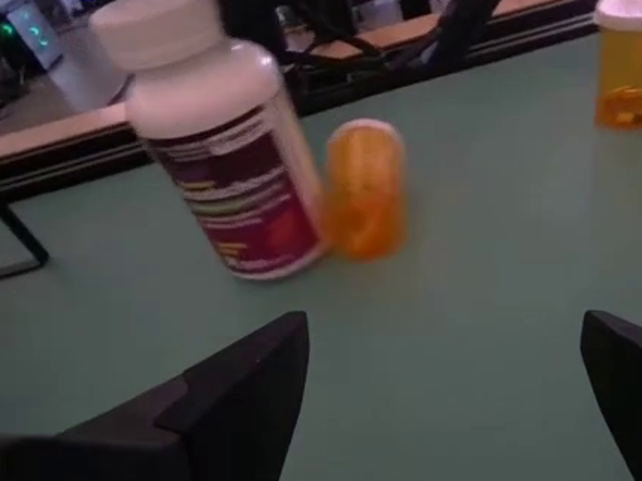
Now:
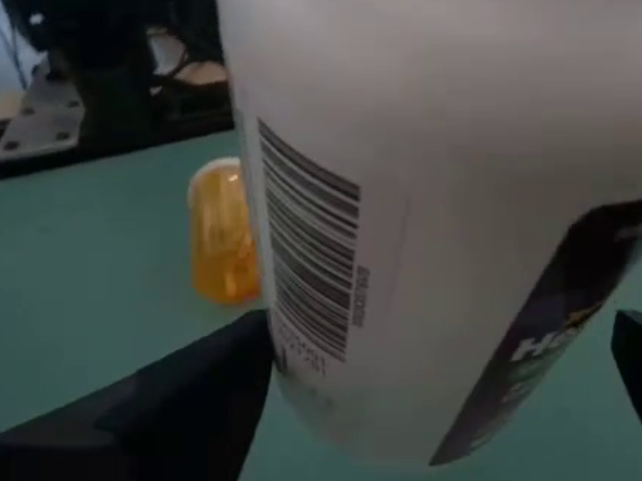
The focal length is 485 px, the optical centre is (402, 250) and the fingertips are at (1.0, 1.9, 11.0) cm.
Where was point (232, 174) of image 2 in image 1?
[377, 130]
